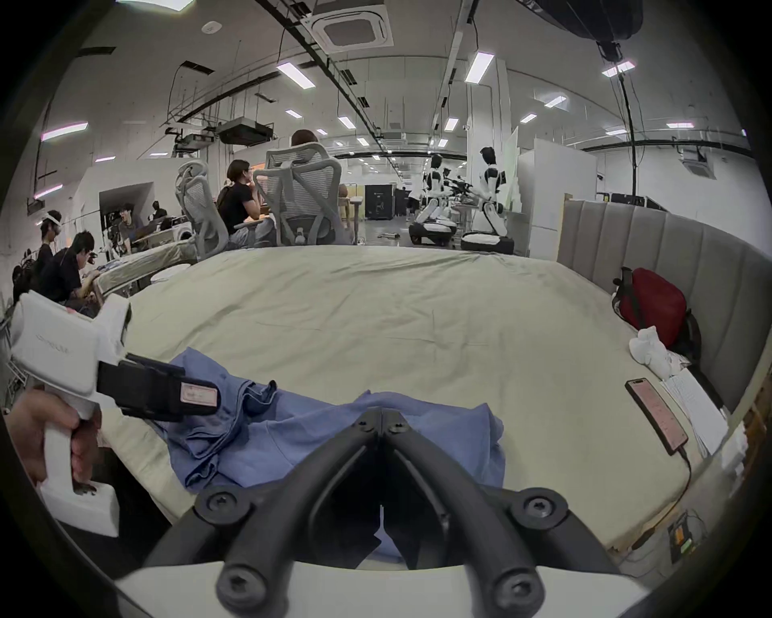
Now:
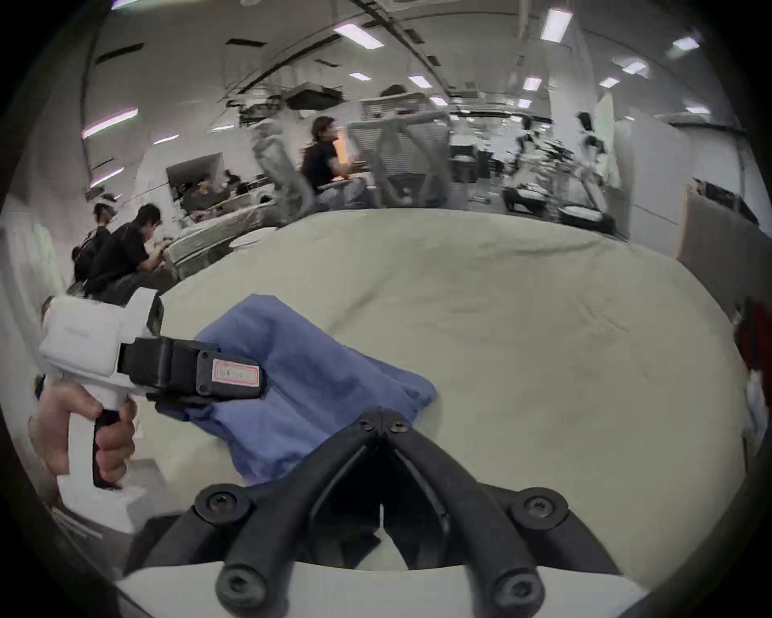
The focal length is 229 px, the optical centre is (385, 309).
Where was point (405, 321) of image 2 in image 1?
[249, 321]
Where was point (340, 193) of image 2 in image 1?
[251, 232]
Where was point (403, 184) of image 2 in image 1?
[297, 224]
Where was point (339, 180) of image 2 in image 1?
[250, 220]
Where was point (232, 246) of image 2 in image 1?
[152, 280]
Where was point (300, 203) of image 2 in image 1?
[216, 242]
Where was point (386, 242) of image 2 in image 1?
[265, 273]
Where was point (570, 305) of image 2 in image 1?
[382, 303]
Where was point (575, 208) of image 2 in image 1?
[475, 235]
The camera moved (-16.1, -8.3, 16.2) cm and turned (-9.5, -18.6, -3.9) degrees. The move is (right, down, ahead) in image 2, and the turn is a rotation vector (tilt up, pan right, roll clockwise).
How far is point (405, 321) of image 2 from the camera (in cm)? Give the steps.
In image 1: (249, 321)
Lens distortion: too large to triangulate
Depth by eye: about 32.3 cm
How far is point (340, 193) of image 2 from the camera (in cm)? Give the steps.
In image 1: (251, 232)
Lens distortion: too large to triangulate
Depth by eye: about 144.6 cm
